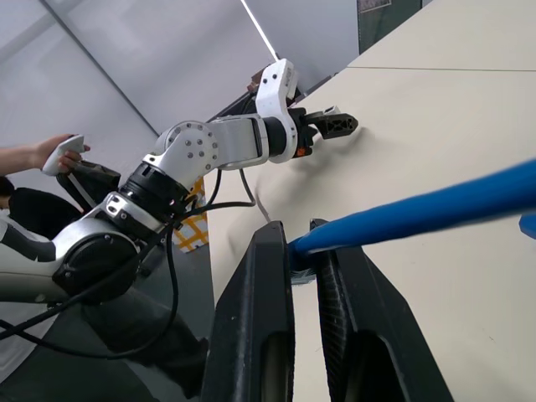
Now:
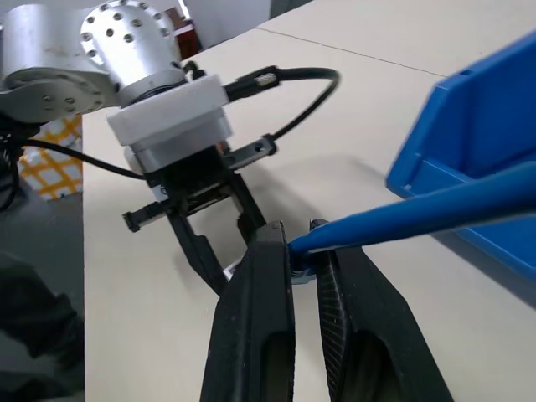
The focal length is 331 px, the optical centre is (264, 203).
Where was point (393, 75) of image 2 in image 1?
[506, 84]
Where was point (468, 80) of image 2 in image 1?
out of view
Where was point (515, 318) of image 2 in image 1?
out of view
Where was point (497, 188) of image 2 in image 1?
on the gripper
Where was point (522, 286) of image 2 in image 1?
out of view
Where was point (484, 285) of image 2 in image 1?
out of view
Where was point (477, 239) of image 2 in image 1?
out of view
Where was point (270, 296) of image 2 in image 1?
on the gripper
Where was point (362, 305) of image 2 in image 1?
on the gripper
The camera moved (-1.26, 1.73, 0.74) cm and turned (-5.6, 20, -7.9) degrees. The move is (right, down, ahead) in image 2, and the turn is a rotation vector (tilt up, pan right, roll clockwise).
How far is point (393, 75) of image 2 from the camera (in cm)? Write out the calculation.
Same point in image 1: (506, 84)
Lens distortion: small
Corrected for the turn = (506, 84) rotated by (5.6, -20, 7.9) degrees = (378, 93)
Parallax in y = 93 - 75 = 18 px
Pixels from centre = 93 - 203 = -110 px
Depth = (focal length · move down - pixels from centre · move ahead) / parallax = (331 · 1.73 - (-110) · 0.74) / 18 = (572.63 - (-81.4)) / 18 = 654.03 / 18 = 36.3 cm
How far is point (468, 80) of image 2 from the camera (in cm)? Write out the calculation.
Same point in image 1: out of view, so can't triangulate
Depth by eye ≈ 18.3 cm
